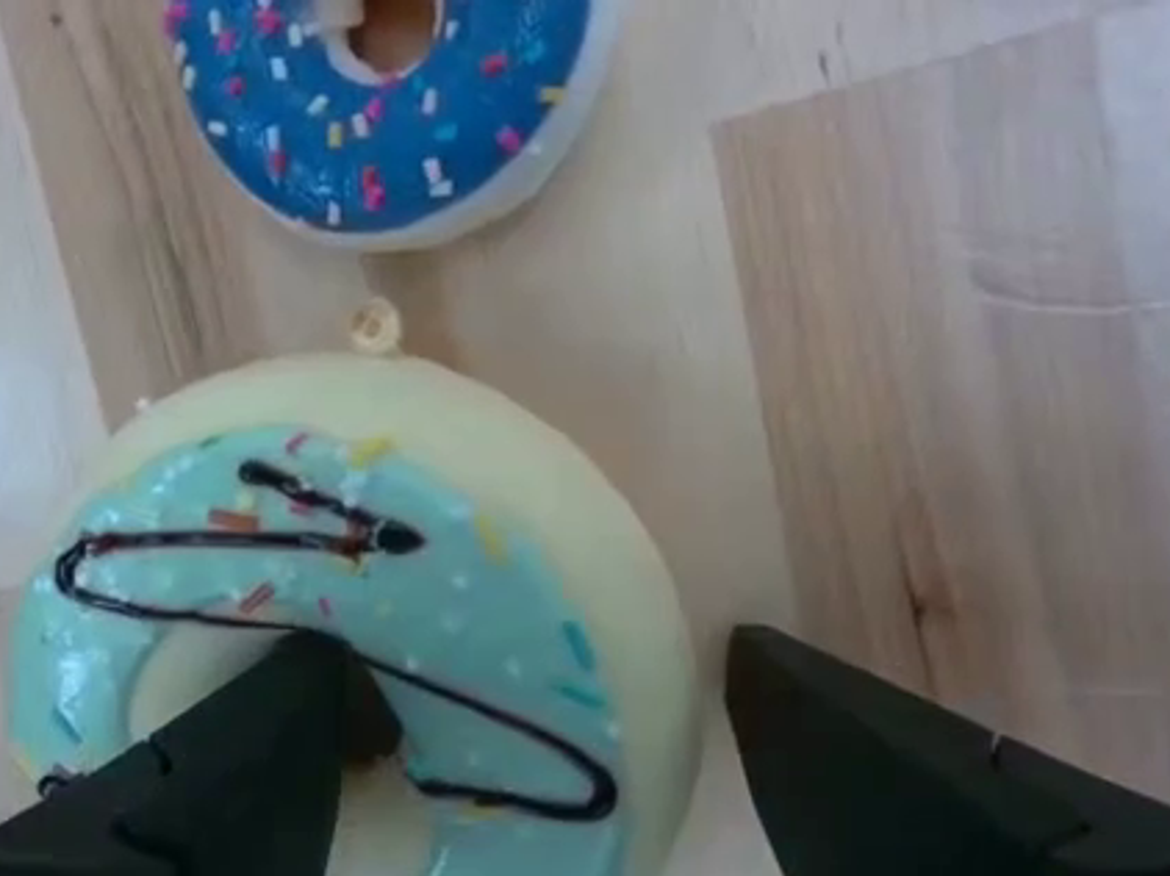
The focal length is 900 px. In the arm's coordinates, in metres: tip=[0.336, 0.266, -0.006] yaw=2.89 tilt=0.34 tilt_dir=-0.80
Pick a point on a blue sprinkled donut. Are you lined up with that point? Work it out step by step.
Blue sprinkled donut: at (383, 101)
Going straight down, the gripper lands at: (547, 658)
Offset right in the picture ≈ -0.016 m
Offset up in the picture ≈ 0.062 m
Picture right, in the arm's axes = (cos(yaw), sin(yaw)) = (cos(2.89), sin(2.89)) = (-0.969, 0.249)
Picture up, in the arm's axes = (-sin(yaw), cos(yaw)) = (-0.249, -0.969)
Move = offset right · picture right + offset up · picture up = -0.016 · (-0.969, 0.249) + 0.062 · (-0.249, -0.969) = (0.000, -0.064) m
New position = tip + move = (0.336, 0.266) + (0.000, -0.064) = (0.336, 0.202) m
Distance to move = √(0.000² + (-0.064)²) = 0.064 m
Lined up (within 0.02 m)? 0.064 ≥ 0.02, so no
